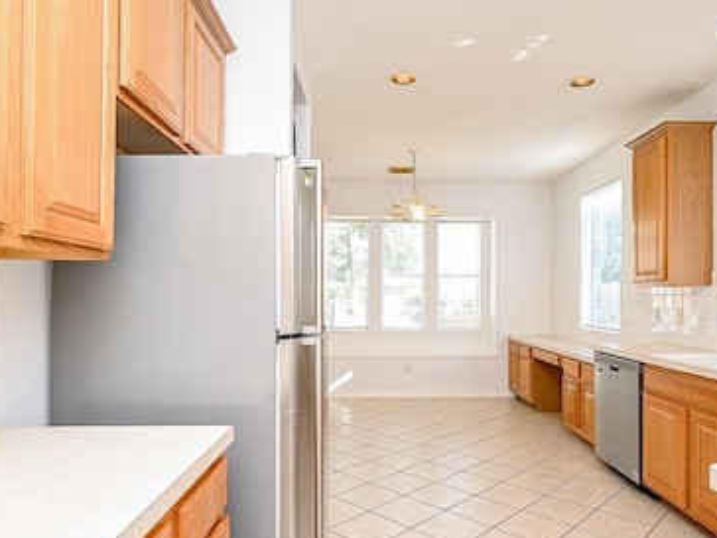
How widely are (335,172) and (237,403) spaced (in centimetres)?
460

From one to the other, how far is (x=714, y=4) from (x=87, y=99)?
106 inches

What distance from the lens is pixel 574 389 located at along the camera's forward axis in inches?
165

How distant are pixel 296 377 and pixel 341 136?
11.1ft

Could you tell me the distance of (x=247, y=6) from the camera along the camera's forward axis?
7.98 ft

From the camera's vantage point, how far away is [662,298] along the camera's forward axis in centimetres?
383

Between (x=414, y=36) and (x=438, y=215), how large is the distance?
313cm

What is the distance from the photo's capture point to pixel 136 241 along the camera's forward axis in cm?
155

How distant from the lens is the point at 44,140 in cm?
107

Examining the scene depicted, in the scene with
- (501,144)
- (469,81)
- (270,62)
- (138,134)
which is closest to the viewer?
(138,134)

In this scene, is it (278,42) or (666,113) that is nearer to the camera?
(278,42)

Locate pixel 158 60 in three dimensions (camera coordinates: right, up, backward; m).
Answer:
(-0.58, 0.61, -1.61)

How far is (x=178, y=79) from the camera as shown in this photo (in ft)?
5.77

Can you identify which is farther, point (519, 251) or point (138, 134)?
point (519, 251)

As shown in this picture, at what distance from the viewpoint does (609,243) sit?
4.92 meters

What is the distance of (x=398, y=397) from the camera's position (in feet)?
20.1

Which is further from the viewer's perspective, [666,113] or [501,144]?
[501,144]

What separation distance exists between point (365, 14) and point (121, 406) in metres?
2.07

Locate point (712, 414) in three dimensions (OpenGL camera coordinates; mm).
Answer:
(1721, -710, -2430)

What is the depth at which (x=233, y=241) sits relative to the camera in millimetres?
1551

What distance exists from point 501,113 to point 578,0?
5.06 feet

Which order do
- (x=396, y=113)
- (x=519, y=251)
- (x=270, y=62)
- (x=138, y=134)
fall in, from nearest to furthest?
(x=138, y=134), (x=270, y=62), (x=396, y=113), (x=519, y=251)

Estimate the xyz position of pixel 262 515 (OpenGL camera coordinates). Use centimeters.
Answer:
(-27, -72, -151)
